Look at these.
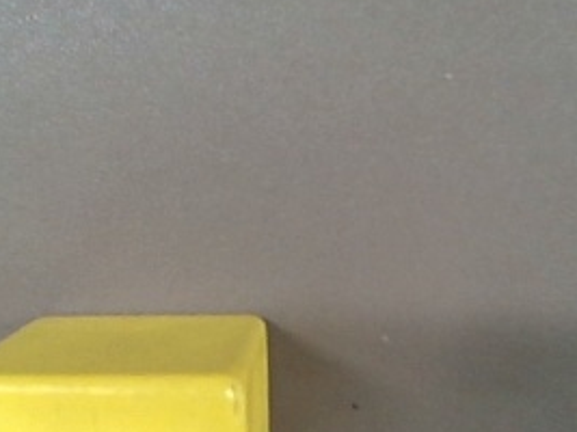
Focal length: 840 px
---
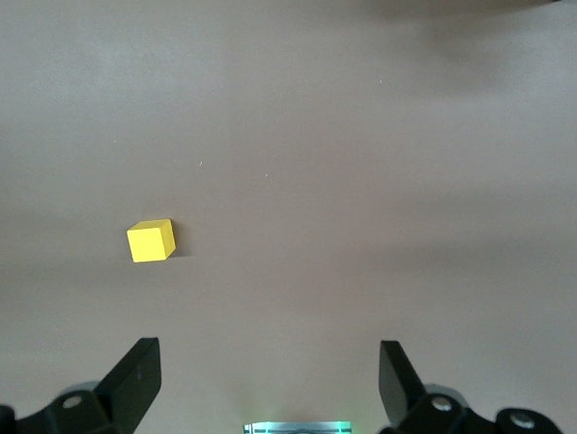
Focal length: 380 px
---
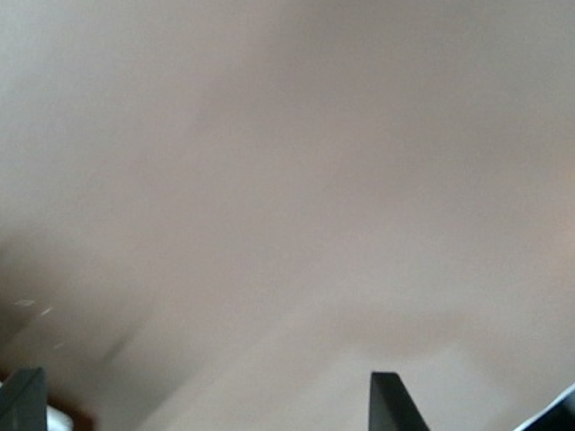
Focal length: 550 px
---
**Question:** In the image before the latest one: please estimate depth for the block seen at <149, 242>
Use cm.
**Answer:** I'd estimate 55cm.

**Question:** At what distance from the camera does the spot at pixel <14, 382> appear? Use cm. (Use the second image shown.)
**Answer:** It's about 68cm away.

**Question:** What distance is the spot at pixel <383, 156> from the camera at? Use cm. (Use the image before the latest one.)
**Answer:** I'd estimate 55cm.

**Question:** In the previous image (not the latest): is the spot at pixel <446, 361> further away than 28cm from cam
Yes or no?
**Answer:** Yes

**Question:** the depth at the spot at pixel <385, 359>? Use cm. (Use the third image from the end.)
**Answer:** Its depth is about 17cm.

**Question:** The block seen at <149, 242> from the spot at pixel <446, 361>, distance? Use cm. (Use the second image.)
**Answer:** 53cm

